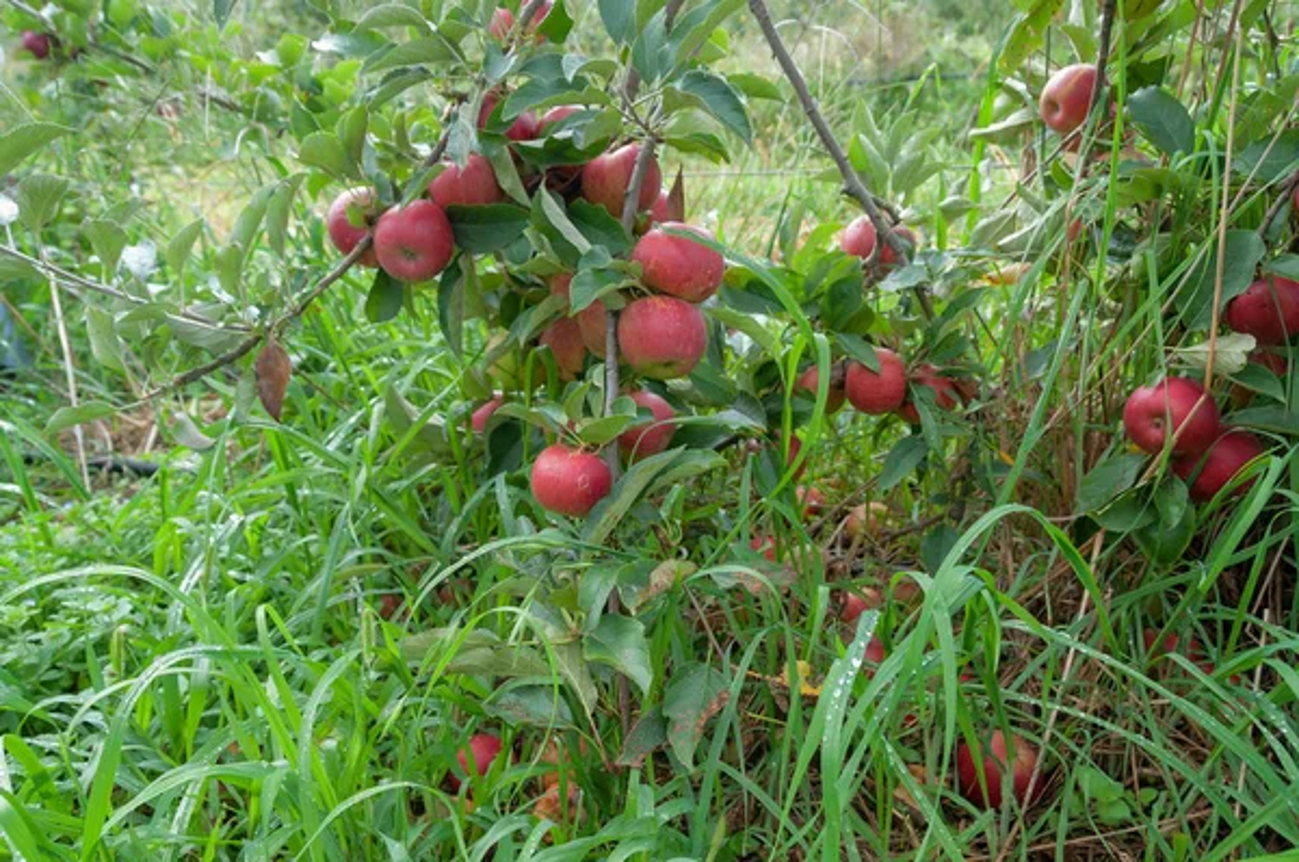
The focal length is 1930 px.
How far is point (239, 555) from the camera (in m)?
1.874
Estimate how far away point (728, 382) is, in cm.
164.0
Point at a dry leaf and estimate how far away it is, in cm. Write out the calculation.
Position in the image: (273, 377)
Opposite edges: (273, 338), (276, 421)
Span in the image = sqrt((276 - 273)^2 + (421 - 338)^2) = 83 px
True span ≈ 6.8 cm
Depth = focal length * true span / span in the image = 1930 * 6.8 / 83 = 158.1 cm
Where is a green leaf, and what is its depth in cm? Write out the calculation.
Position in the image: (691, 709)
Opposite edges: (678, 759), (704, 665)
Span in the image = sqrt((704 - 678)^2 + (759 - 665)^2) = 98 px
True span ≈ 7.1 cm
Depth = focal length * true span / span in the image = 1930 * 7.1 / 98 = 139.8 cm
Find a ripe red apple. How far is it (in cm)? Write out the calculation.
Position in the image: (1174, 414)
Opposite edges: (1124, 414), (1219, 419)
Span in the image = sqrt((1219 - 1124)^2 + (419 - 414)^2) = 95 px
True span ≈ 7.4 cm
Depth = focal length * true span / span in the image = 1930 * 7.4 / 95 = 150.3 cm
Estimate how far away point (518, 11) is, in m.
1.576
